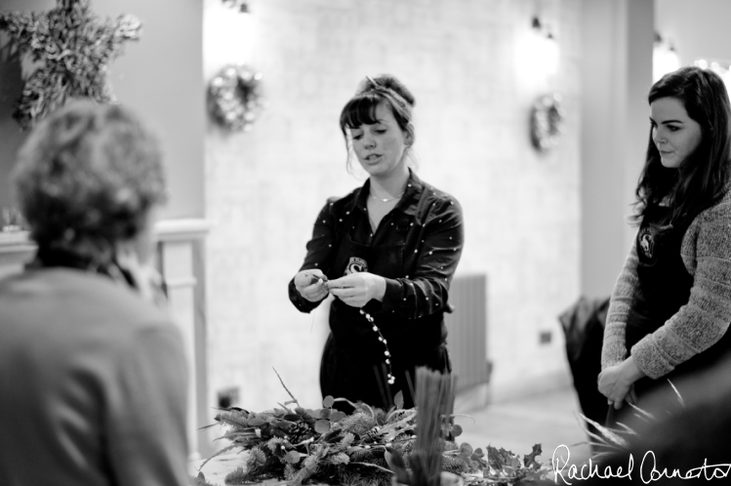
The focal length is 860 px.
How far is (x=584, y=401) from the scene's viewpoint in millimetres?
3680

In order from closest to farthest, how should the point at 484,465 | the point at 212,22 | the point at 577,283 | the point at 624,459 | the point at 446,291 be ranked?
the point at 624,459 → the point at 484,465 → the point at 446,291 → the point at 212,22 → the point at 577,283

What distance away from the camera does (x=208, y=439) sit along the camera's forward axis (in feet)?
14.5

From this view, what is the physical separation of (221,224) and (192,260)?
39 cm

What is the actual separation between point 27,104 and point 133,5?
784 mm

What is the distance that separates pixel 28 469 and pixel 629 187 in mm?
5958

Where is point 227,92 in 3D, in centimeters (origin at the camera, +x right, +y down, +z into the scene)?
(-72, -79, 447)

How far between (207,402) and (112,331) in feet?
11.4

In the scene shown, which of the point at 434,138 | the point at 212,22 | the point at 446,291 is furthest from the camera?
the point at 434,138

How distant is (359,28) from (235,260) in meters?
1.66

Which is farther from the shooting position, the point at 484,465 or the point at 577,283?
the point at 577,283

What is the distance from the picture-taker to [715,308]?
6.83 ft

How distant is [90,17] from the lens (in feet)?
12.0

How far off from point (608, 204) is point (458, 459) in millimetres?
5198

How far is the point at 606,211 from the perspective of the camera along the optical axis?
6.64 meters

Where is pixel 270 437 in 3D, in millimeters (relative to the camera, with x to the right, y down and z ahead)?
(-209, 429, 1887)

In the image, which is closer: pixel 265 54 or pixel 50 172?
pixel 50 172

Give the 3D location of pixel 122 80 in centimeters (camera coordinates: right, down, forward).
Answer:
(-112, -75, 395)

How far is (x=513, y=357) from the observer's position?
642 cm

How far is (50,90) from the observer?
11.7 feet

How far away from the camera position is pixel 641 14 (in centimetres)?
646

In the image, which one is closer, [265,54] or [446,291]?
[446,291]

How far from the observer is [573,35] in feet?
21.8
